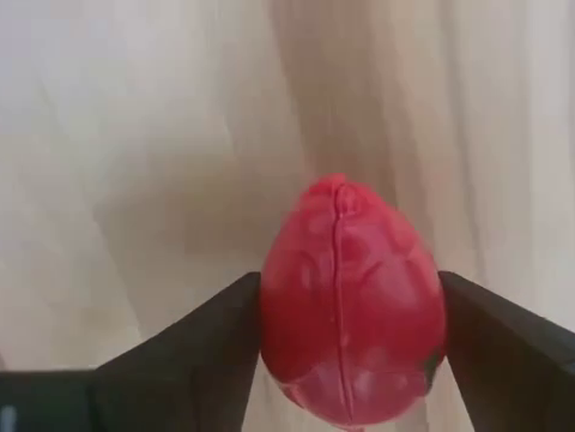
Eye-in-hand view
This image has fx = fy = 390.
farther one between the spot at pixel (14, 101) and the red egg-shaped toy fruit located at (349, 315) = the spot at pixel (14, 101)
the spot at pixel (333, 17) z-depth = 112 millimetres
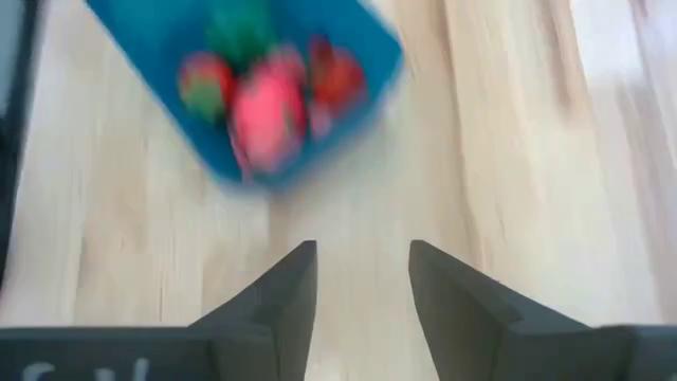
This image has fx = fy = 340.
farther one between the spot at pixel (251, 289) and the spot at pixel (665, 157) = the spot at pixel (665, 157)
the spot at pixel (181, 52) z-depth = 269 millimetres
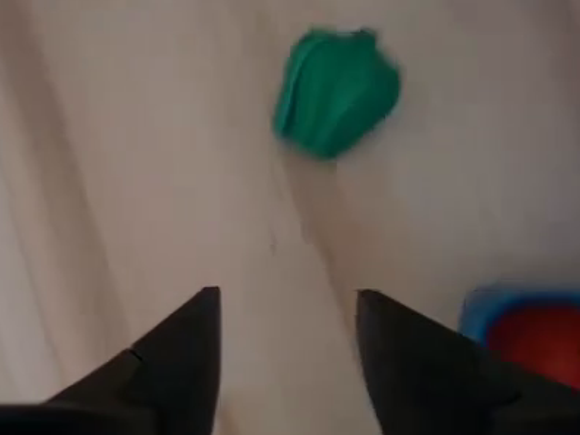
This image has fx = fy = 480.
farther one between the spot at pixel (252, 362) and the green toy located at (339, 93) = the spot at pixel (252, 362)
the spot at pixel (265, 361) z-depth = 241 millimetres
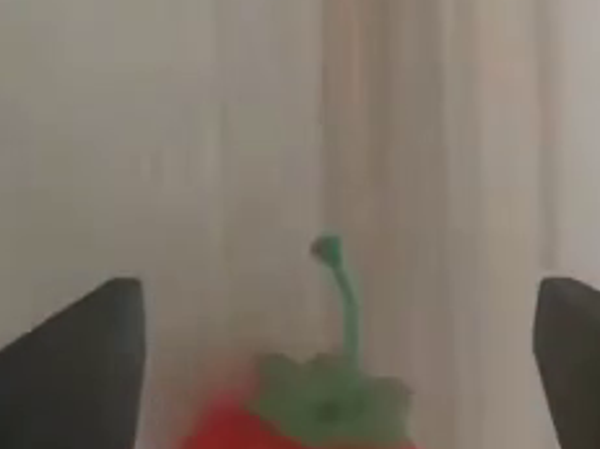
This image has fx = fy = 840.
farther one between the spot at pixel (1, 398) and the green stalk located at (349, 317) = the green stalk located at (349, 317)
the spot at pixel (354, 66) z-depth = 159 millimetres
